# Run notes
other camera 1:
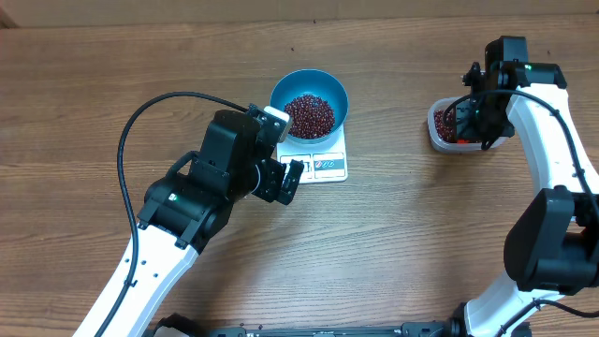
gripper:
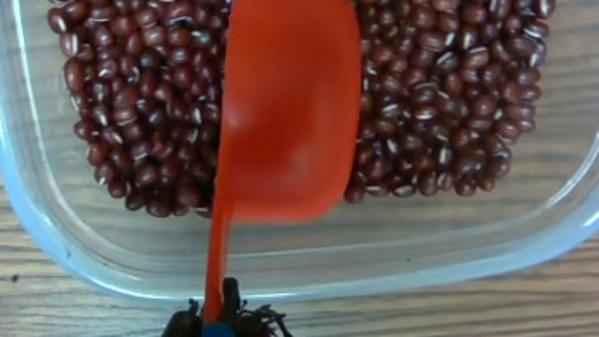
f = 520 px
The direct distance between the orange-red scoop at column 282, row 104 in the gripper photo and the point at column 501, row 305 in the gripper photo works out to 16.5 centimeters.
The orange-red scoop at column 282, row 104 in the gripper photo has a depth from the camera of 11.2 centimeters.
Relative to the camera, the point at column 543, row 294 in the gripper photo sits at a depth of 23.3 centimeters.
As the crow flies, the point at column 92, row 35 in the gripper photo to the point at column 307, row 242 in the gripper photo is 11.5 centimeters.
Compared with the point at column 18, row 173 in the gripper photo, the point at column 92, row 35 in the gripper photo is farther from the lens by 2.7 centimeters.
